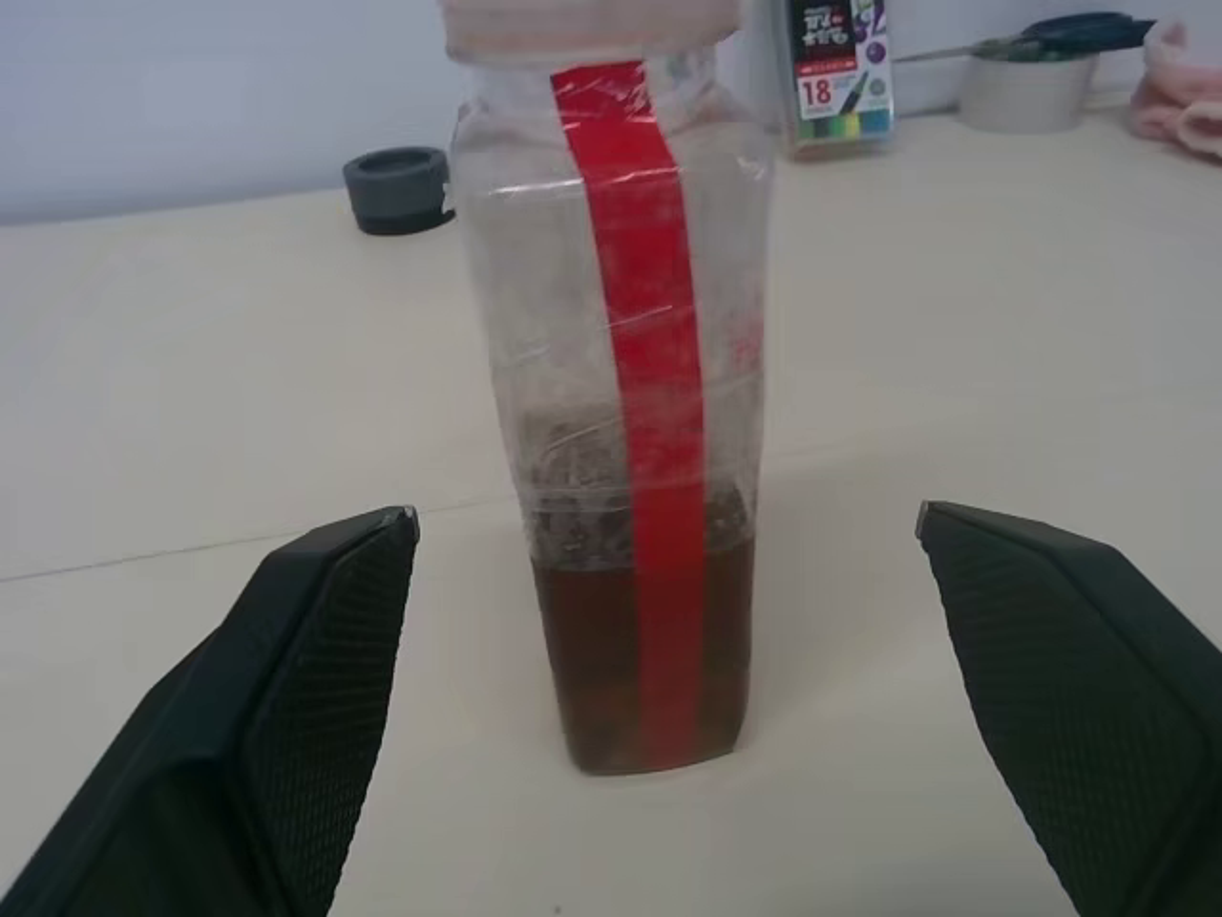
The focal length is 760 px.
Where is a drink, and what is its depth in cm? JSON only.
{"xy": [648, 661], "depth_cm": 14.6}
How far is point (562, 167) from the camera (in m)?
0.10
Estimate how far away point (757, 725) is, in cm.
17.8
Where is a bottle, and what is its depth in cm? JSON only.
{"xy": [621, 384], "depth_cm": 11.5}
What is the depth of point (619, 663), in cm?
14.6
